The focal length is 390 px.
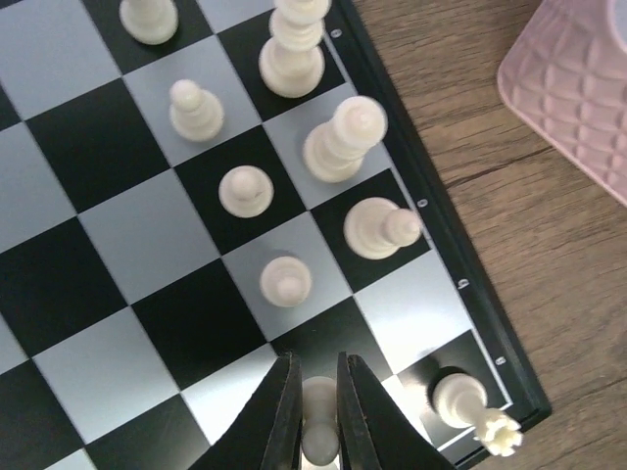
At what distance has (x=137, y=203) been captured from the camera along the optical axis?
11.8cm

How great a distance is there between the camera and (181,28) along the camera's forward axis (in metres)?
0.119

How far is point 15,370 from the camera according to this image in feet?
0.374

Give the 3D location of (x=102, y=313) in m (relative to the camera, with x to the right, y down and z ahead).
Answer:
(-0.066, 0.023, 0.117)

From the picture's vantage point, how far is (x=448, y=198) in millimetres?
134

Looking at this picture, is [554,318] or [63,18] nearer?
[63,18]

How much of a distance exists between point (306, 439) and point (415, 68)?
0.134m

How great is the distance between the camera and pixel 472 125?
0.498ft

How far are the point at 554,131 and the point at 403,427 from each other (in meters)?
0.138

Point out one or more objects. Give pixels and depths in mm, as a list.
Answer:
- pink tray (578, 88): 124 mm
- whitish pawn (320, 431): 82 mm

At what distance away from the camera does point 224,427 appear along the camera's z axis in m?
0.123

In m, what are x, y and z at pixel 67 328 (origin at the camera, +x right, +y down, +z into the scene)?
(-0.076, 0.028, 0.116)

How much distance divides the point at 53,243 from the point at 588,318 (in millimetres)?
202

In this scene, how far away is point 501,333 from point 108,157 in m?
0.145

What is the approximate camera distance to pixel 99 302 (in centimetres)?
11.7

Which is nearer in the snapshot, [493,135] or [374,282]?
[374,282]

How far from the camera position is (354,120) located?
8.8 centimetres
